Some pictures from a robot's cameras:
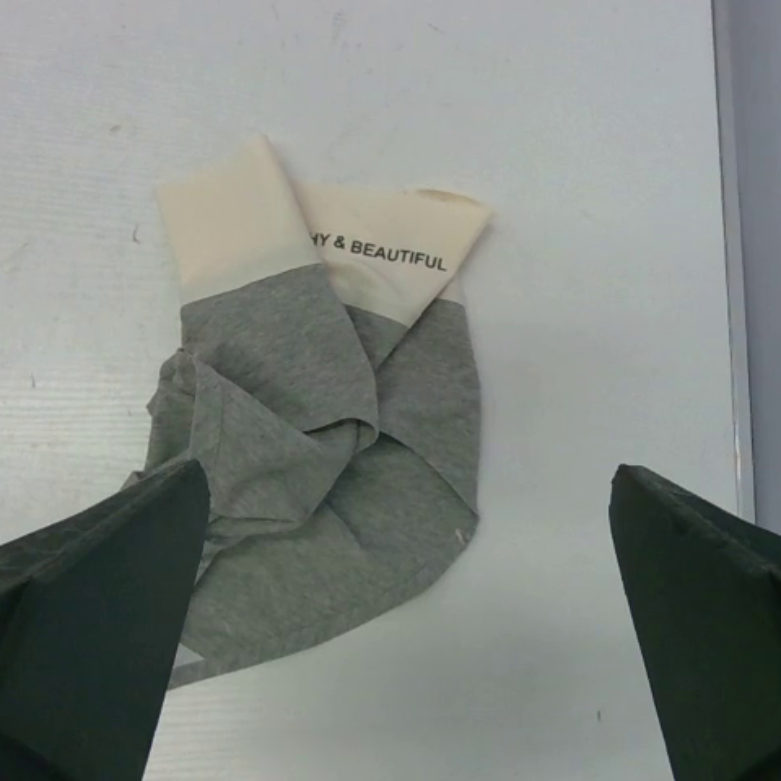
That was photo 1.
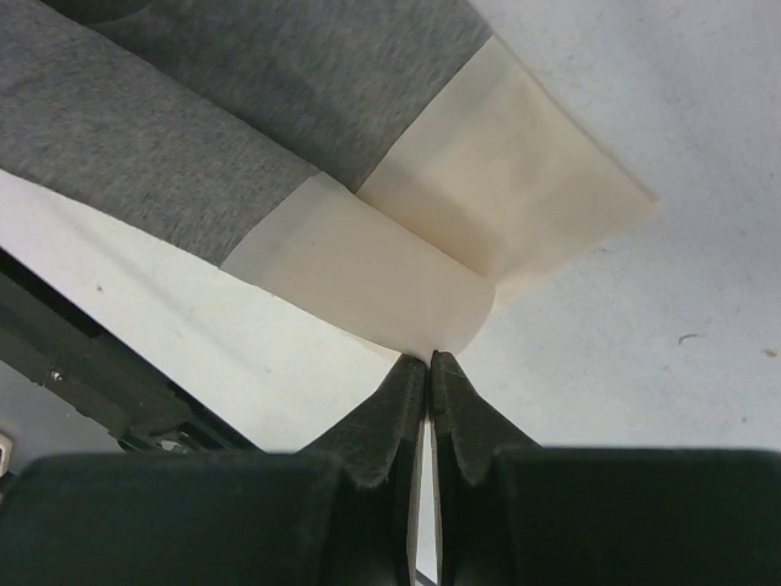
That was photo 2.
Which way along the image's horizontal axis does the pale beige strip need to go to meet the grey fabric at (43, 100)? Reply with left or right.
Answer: Left.
